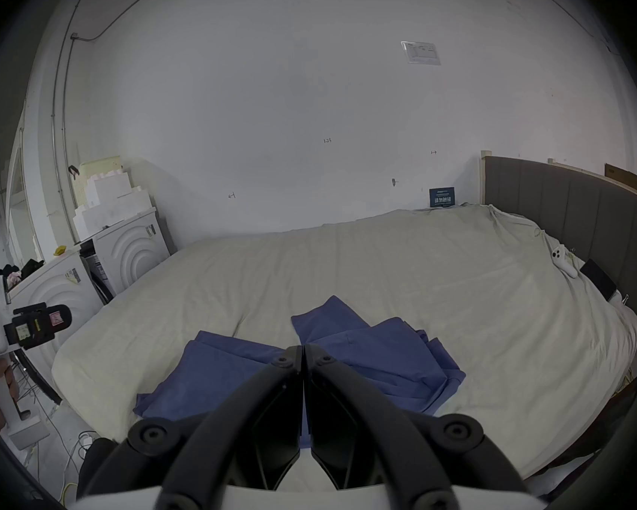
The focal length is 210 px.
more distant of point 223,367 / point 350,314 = point 350,314
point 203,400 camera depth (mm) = 303
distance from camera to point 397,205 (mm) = 1199
